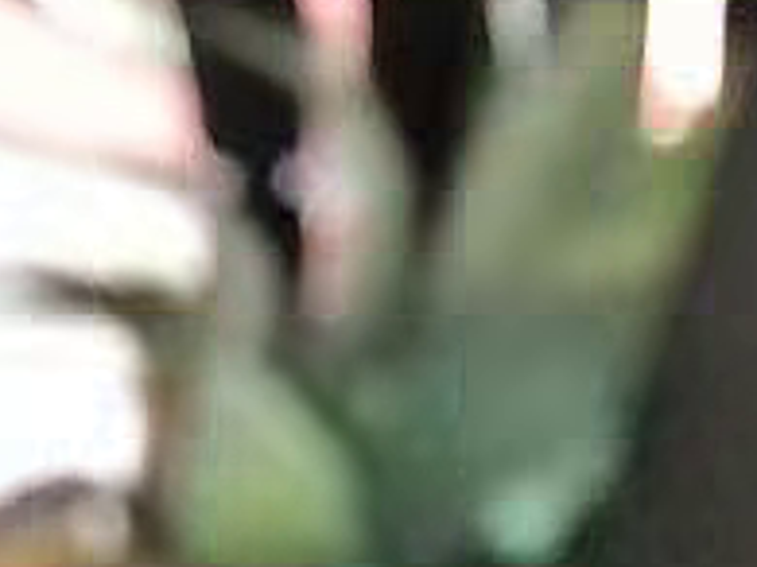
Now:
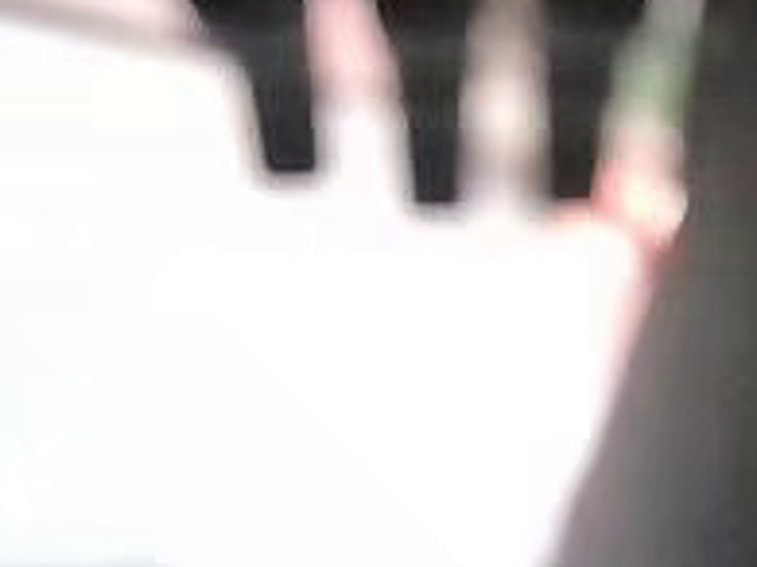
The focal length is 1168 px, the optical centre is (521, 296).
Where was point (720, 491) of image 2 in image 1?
on the gripper
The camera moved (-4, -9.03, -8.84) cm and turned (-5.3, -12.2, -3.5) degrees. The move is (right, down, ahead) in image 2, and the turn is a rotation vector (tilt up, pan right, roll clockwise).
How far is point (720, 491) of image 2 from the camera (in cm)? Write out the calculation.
In image 1: it moves with the camera, so can't triangulate
Depth: about 6.1 cm
